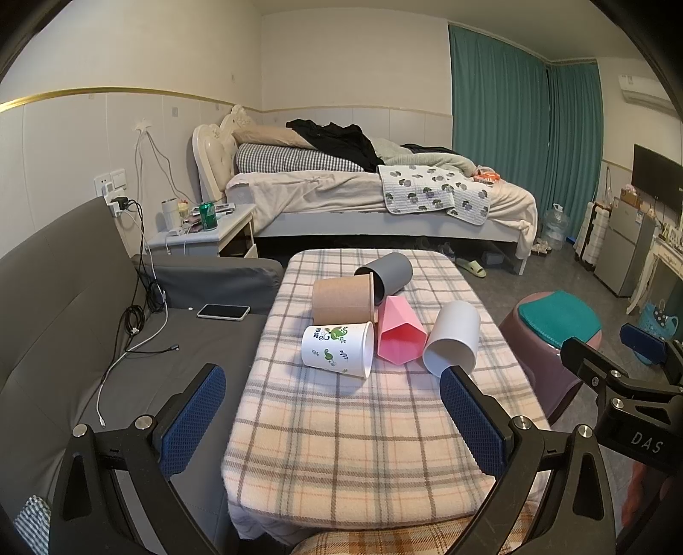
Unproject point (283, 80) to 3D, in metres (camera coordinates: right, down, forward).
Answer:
(-0.510, -2.226, 2.064)

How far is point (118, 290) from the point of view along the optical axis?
61.3 centimetres

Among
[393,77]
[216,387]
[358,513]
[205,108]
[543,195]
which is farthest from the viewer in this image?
[543,195]

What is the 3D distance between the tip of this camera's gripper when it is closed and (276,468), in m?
0.180

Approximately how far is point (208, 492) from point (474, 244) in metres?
2.078

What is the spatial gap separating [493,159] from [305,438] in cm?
341.9

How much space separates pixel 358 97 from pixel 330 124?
43.70 inches

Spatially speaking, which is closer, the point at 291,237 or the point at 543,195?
the point at 291,237

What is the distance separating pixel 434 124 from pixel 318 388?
2991mm

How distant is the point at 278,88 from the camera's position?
2110 mm

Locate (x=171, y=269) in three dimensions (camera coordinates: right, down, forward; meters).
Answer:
(-0.521, -0.074, 0.742)

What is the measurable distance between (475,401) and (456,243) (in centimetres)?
188.2

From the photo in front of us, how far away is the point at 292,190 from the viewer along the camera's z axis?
4.422 feet

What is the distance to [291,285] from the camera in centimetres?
52.1

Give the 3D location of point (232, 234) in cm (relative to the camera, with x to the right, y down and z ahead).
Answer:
(-42.4, -24.8, 104.9)

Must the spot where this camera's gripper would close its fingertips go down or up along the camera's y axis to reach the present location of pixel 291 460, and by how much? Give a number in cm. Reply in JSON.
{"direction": "down", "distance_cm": 13.9}

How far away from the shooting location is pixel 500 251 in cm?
169.8

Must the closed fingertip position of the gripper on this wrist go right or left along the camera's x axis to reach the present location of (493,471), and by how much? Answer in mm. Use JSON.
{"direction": "right", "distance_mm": 50}

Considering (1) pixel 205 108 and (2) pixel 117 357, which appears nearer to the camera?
(2) pixel 117 357

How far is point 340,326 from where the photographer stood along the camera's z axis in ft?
1.059

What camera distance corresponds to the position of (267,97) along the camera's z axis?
85.26 inches

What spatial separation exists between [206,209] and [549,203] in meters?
3.861

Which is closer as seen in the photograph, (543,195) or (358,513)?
(358,513)

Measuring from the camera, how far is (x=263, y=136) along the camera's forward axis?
1.468 metres

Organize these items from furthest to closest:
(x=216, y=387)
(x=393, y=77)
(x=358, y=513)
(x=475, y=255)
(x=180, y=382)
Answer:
(x=393, y=77)
(x=475, y=255)
(x=180, y=382)
(x=358, y=513)
(x=216, y=387)

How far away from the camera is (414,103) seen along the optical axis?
2173 millimetres

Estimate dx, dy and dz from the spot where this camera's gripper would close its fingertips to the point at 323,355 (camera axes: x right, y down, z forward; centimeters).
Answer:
(-1.0, 4.1, 17.6)
